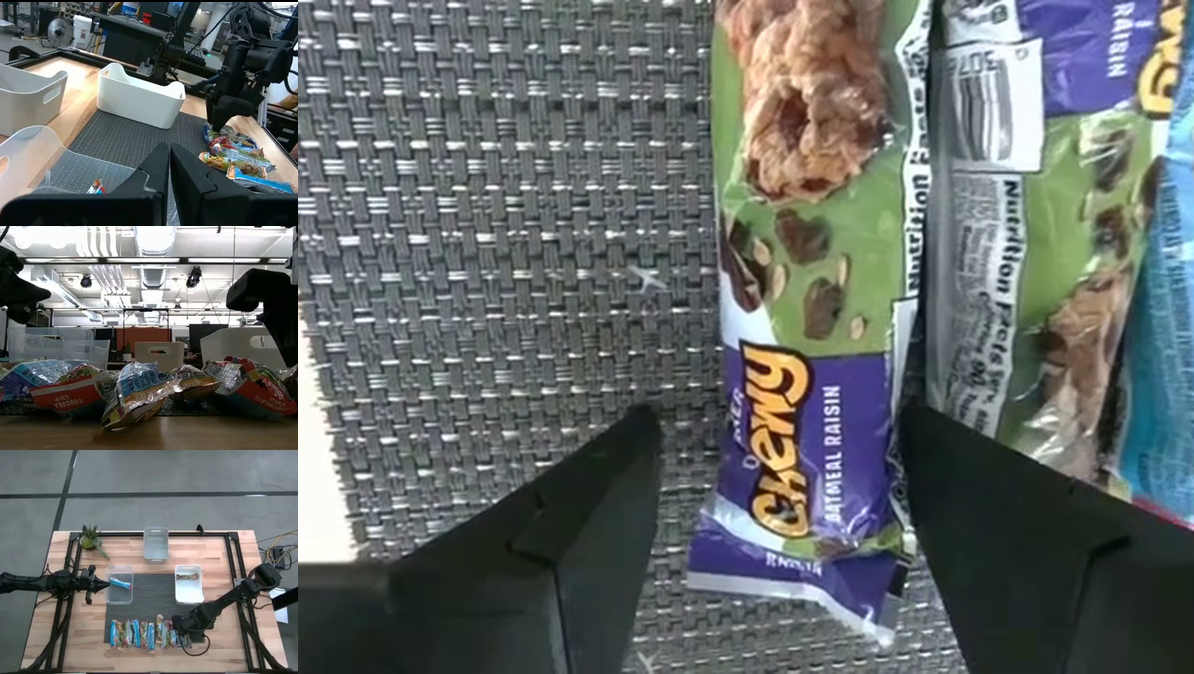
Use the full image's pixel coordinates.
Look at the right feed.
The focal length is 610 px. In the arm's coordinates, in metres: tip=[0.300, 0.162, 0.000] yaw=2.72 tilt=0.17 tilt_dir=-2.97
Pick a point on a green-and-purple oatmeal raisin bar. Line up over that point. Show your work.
Green-and-purple oatmeal raisin bar: pixel (806, 302)
Spot straight below the gripper: (793, 437)
Gap right in the picture ~ -0.003 m
Gap up in the picture ~ 0.028 m
Picture right, in the arm's axes = (cos(yaw), sin(yaw)) = (cos(2.72), sin(2.72)) = (-0.912, 0.409)
Picture up, in the arm's axes = (-sin(yaw), cos(yaw)) = (-0.409, -0.912)
Move = gap right * picture right + gap up * picture up = -0.003 * (-0.912, 0.409) + 0.028 * (-0.409, -0.912) = (-0.009, -0.027) m
Goal = tip + move = (0.300, 0.162) + (-0.009, -0.027) = (0.291, 0.135) m
Length of the move = sqrt((-0.009)**2 + (-0.027)**2) = 0.028 m
Lined up to begin with (within 0.02 m)? 0.028 >= 0.02, so no
